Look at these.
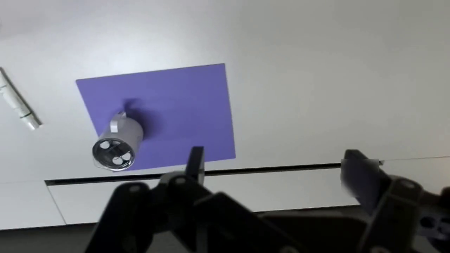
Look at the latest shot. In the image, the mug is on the left.
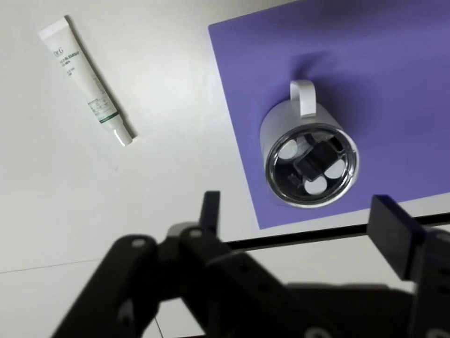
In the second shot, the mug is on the right.
